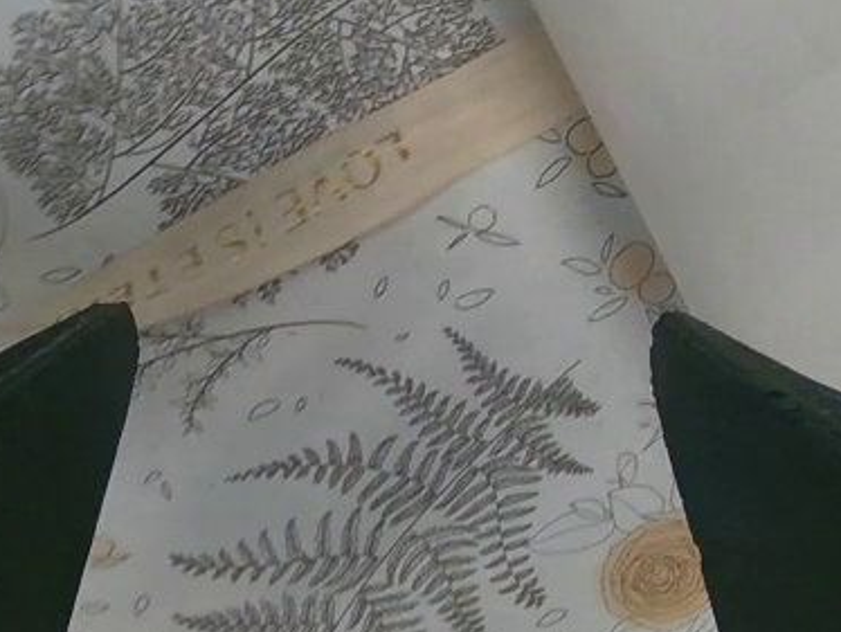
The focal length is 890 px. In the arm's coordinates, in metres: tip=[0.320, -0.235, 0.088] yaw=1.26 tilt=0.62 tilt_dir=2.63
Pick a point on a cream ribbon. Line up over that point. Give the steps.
Cream ribbon: at (374, 169)
Where the gripper would land: (357, 227)
Offset right in the image ≈ 0.004 m
Offset up in the image ≈ 0.014 m
Image right, in the arm's axes = (cos(yaw), sin(yaw)) = (cos(1.26), sin(1.26)) = (0.306, 0.952)
Image up, in the arm's axes = (-sin(yaw), cos(yaw)) = (-0.952, 0.306)
Move = offset right × image right + offset up × image up = 0.004 × (0.306, 0.952) + 0.014 × (-0.952, 0.306) = (-0.012, 0.008) m
New position = tip + move = (0.320, -0.235) + (-0.012, 0.008) = (0.308, -0.227) m
Length of the move = √((-0.012)² + 0.008²) = 0.014 m
Lined up before the move (within 0.02 m)? 0.014 < 0.02, so yes
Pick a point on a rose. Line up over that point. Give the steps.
Rose: at (653, 585)
Where the gripper would land: (357, 227)
Offset right in the image ≈ 0.086 m
Offset up in the image ≈ -0.114 m
Image right, in the arm's axes = (cos(yaw), sin(yaw)) = (cos(1.26), sin(1.26)) = (0.306, 0.952)
Image up, in the arm's axes = (-sin(yaw), cos(yaw)) = (-0.952, 0.306)
Move = offset right × image right + offset up × image up = 0.086 × (0.306, 0.952) + (-0.114) × (-0.952, 0.306) = (0.135, 0.047) m
New position = tip + move = (0.320, -0.235) + (0.135, 0.047) = (0.455, -0.188) m
Length of the move = √(0.135² + 0.047²) = 0.143 m
Lined up before the move (within 0.02 m)? 0.143 ≥ 0.02, so no
